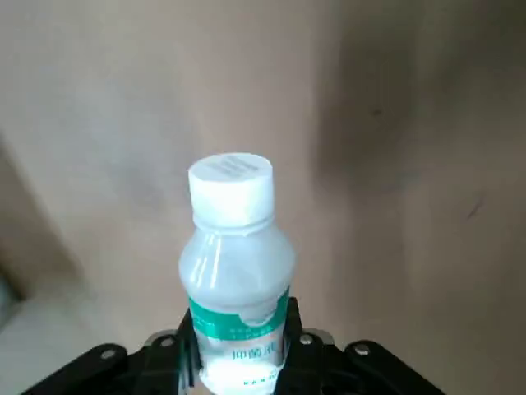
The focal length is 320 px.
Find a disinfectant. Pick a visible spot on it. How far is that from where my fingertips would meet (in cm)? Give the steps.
Where the fingertips would meet: at (246, 310), depth ≈ 15.6 cm
Disinfectant: at (238, 259), depth ≈ 10.6 cm
Ahead = object depth - fingertip depth = 10.6 - 15.6 = -5.0 cm
Right of the fingertips ≈ 0.0 cm
Down from the fingertips ≈ -3.4 cm
Distance = sqrt(ahead^2 + right^2 + down^2) = sqrt((-5.0)^2 + 0.0^2 + (-3.4)^2) = 6.0 cm
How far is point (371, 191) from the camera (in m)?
0.211
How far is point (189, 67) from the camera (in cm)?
18.2
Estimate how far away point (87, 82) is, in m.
0.192
